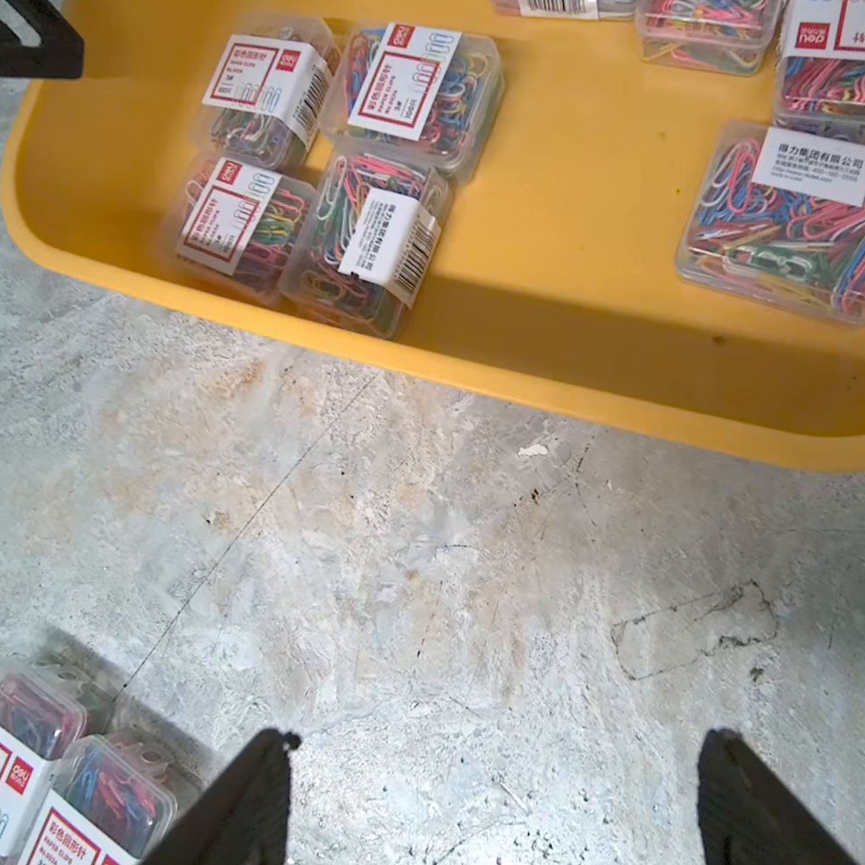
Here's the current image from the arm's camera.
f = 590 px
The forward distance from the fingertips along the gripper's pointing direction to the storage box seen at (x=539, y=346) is 16.8 centimetres.
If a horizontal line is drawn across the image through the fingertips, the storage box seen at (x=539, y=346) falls above it.
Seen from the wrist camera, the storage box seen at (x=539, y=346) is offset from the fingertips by 2.1 centimetres to the right.
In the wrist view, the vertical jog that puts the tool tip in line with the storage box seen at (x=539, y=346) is 0.8 centimetres up.
